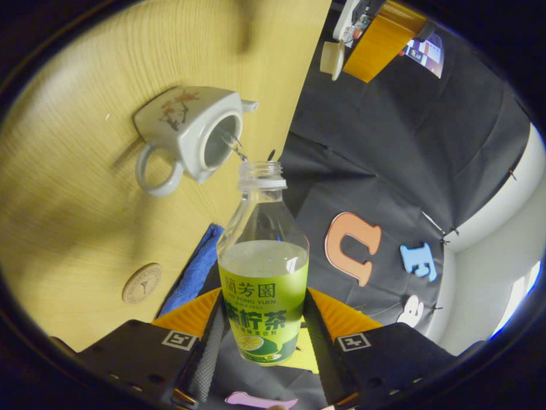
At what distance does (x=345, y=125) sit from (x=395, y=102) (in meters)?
0.359

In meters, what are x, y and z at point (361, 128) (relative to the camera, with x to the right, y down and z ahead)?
(0.439, -0.432, 0.799)

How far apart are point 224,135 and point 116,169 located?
9.5 centimetres

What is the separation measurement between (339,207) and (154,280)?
0.797m

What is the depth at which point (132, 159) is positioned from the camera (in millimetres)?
124

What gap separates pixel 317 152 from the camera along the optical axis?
0.985 m

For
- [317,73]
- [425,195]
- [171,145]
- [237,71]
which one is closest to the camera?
[171,145]

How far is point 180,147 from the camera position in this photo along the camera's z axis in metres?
0.093

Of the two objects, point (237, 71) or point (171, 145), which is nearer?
point (171, 145)

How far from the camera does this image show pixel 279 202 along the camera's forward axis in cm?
11.7

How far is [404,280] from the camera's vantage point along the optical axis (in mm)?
781

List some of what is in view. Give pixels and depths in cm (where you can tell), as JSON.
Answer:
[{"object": "blue towel", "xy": [193, 274]}, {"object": "teapot", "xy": [190, 128], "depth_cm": 9.0}, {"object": "water bottle", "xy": [262, 274]}, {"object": "lid", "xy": [332, 56]}, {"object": "table", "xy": [83, 185]}, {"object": "coaster", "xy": [142, 283], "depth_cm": 21.3}]

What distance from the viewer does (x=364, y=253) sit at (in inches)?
30.49

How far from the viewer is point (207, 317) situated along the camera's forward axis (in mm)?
88

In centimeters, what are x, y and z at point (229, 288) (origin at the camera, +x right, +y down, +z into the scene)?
(-2.6, 5.8, 10.3)

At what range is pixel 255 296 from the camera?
0.312ft

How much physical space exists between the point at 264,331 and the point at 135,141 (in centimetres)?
18.8

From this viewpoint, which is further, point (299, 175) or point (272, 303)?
point (299, 175)
